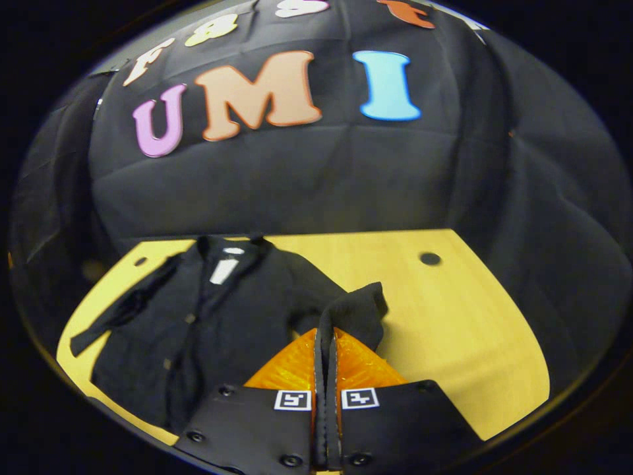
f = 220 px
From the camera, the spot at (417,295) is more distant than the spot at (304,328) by 2.3 inches.
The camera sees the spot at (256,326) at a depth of 11.9 inches.
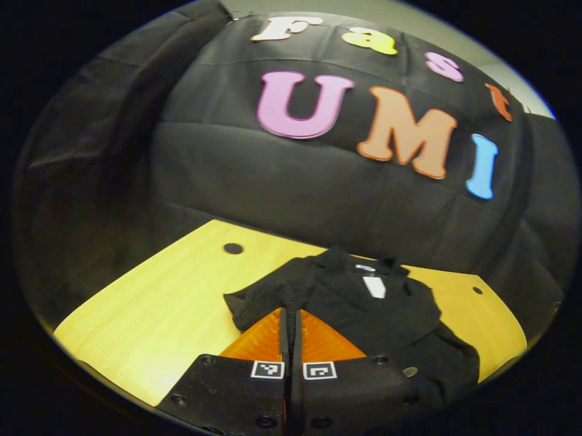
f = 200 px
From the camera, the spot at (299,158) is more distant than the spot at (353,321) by 11.5 inches.
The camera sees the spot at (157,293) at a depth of 9.3 inches.
